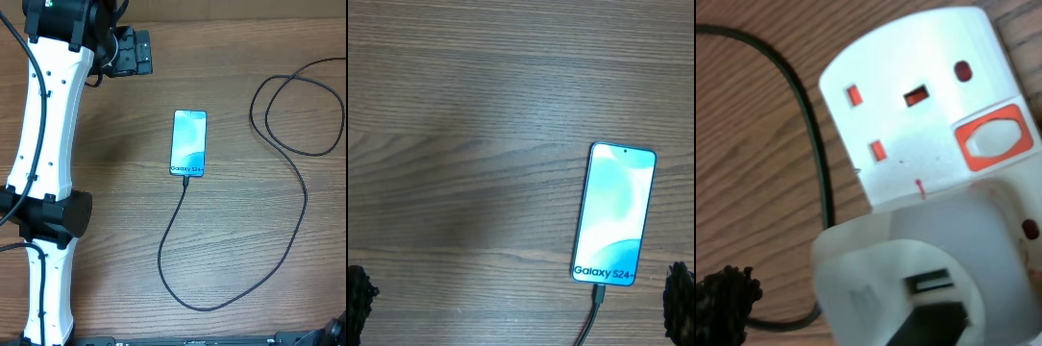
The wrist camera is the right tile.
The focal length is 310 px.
The arm brings its fingertips to the white adapter at (915, 254) by translating the gripper 0.3 cm right, 1.9 cm up and 0.9 cm back.
In the plane normal to the approach direction, the tool must move to align with the red-framed switch at (990, 139) by 2.8 cm right and 3.9 cm up.
The socket at (925, 106) lies ahead of the gripper tips, along the gripper axis, by 3.3 cm.
The separation between the fingertips and the black plug at (935, 319) measures 2.3 cm.
